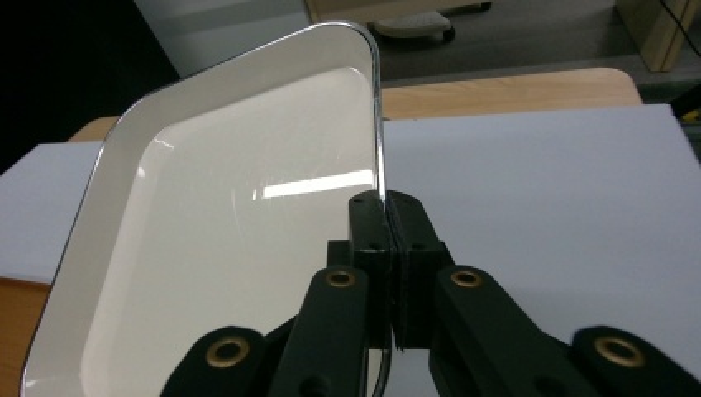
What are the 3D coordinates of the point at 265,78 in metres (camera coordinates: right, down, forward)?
(-0.053, -0.076, 0.226)

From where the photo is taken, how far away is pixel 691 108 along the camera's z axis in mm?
937

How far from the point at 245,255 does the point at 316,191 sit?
0.166 feet

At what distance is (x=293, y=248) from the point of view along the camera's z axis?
6.92 inches

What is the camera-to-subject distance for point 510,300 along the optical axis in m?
0.063

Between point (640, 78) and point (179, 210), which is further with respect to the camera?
point (640, 78)

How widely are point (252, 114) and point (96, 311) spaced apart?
0.155m

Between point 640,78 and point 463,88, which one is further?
point 640,78

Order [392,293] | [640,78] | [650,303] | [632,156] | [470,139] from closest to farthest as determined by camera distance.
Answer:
[392,293], [650,303], [632,156], [470,139], [640,78]

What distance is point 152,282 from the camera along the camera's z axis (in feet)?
0.692

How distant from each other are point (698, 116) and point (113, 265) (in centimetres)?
140.5

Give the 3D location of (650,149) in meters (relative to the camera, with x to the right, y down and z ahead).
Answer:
(0.215, -0.035, 0.254)

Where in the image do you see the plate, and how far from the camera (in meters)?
[224, 217], 0.205 meters

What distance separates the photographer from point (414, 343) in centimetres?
8.1

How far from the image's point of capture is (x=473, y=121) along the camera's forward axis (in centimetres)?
32.8

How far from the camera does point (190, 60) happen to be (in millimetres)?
1578

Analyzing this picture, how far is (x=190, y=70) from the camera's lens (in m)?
1.619

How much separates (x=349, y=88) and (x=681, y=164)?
0.755ft
